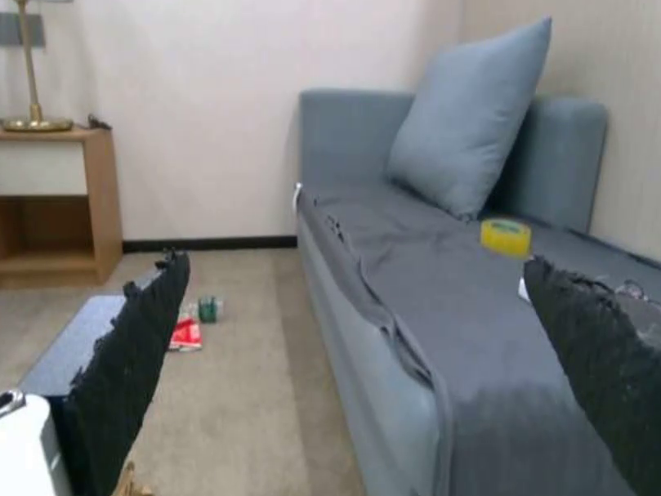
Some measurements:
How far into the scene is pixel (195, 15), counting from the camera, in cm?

170.7 cm

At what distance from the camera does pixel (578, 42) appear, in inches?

49.5 in

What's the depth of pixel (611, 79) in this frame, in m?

1.145 m

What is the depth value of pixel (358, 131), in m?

1.766 m

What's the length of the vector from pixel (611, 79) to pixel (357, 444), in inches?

41.0 in

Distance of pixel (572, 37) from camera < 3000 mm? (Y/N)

Y

